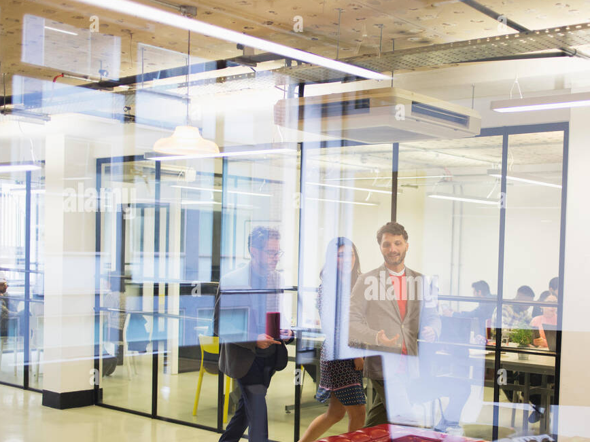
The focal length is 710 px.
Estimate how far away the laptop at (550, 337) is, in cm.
468.4
